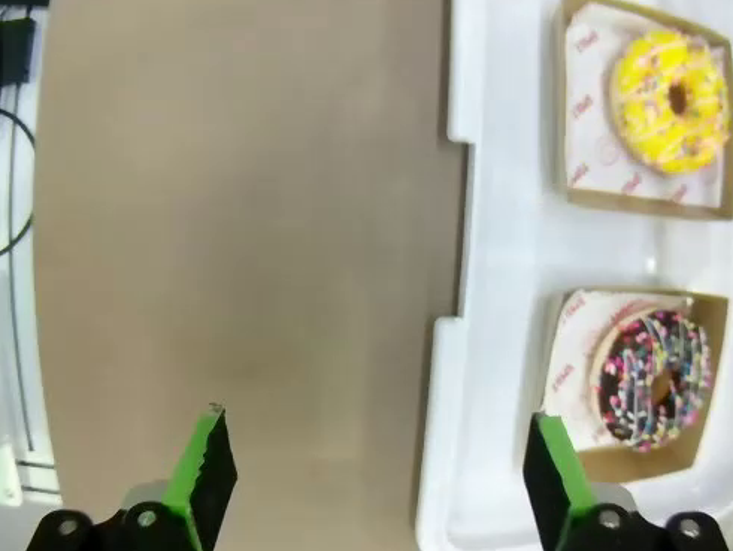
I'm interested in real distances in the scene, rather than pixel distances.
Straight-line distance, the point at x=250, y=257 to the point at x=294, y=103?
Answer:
3.6 inches
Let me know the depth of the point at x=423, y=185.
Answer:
12.1 inches
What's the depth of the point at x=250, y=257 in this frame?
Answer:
11.8 inches
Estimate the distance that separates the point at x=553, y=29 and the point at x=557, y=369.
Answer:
8.4 inches
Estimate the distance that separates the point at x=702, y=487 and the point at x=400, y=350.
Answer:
11.8 inches
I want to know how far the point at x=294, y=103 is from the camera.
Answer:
11.5 inches
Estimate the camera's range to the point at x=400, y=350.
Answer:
12.6 inches
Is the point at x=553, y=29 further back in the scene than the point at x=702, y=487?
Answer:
no
